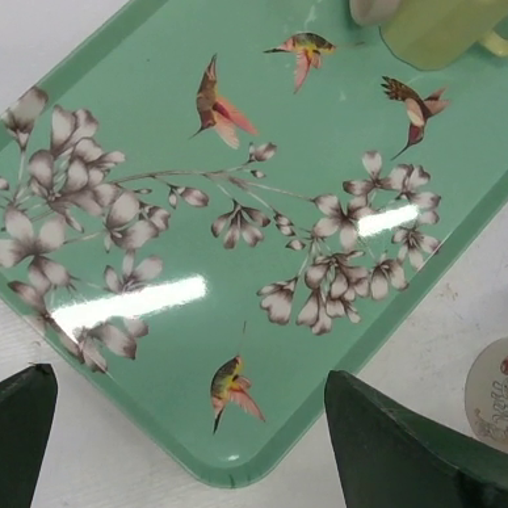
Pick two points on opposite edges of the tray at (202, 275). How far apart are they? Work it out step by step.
True span ≈ 31.1 cm
Edges: (103, 25), (414, 304)
Span in pixels = √((414 − 103)² + (304 − 25)²) = 418 px
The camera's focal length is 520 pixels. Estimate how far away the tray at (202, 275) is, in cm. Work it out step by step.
Distance from the camera = focal length × true span ÷ span in pixels = 520 × 31.1 ÷ 418 = 38.7 cm
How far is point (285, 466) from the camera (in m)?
0.392
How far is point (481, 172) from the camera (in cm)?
42.6
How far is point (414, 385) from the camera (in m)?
0.413
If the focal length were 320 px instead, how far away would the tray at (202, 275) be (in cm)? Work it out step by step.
Distance from the camera = focal length × true span ÷ span in pixels = 320 × 31.1 ÷ 418 = 23.8 cm
